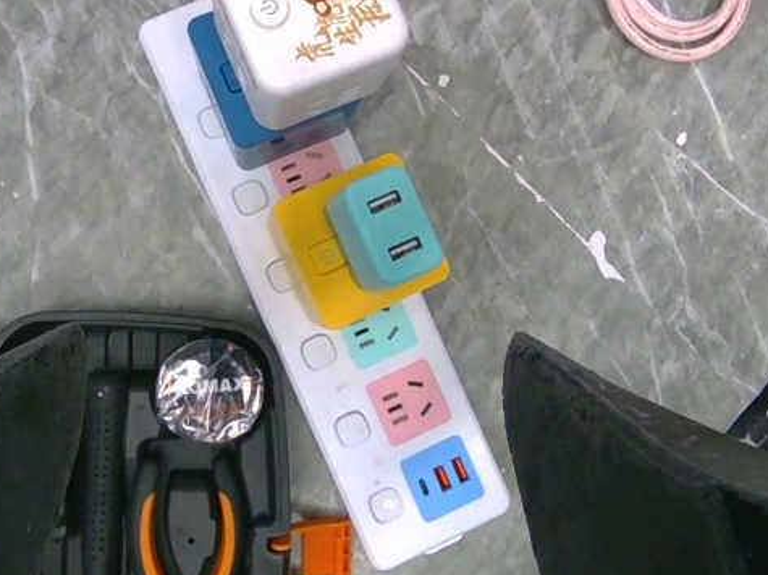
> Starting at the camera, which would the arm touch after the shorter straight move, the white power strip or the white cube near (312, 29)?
the white cube
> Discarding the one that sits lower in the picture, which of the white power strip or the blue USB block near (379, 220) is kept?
the blue USB block
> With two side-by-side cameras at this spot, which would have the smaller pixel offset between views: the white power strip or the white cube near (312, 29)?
the white power strip
